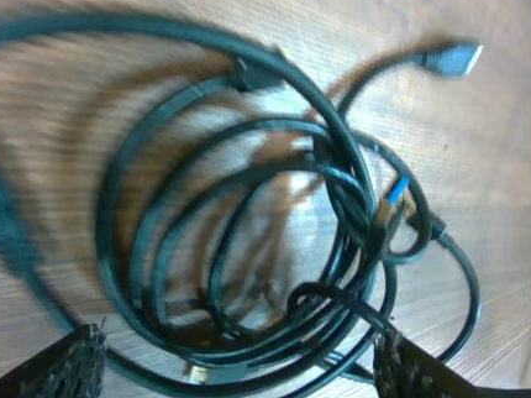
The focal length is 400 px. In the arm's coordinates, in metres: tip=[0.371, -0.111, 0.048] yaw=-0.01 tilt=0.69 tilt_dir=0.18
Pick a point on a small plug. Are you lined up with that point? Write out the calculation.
Small plug: pixel (448, 61)
Spot straight below the gripper: (132, 256)
Gap right in the picture ≈ 0.206 m
Gap up in the picture ≈ 0.069 m
Picture right, in the arm's axes = (cos(yaw), sin(yaw)) = (cos(-0.01), sin(-0.01)) = (1.000, -0.010)
Picture up, in the arm's axes = (-sin(yaw), cos(yaw)) = (0.010, 1.000)
Move = gap right · picture right + gap up · picture up = 0.206 · (1.000, -0.010) + 0.069 · (0.010, 1.000) = (0.207, 0.067) m
New position = tip + move = (0.371, -0.111) + (0.207, 0.067) = (0.578, -0.044) m
Length of the move = √(0.207² + 0.067²) = 0.218 m
Lined up (within 0.02 m)? 0.218 ≥ 0.02, so no
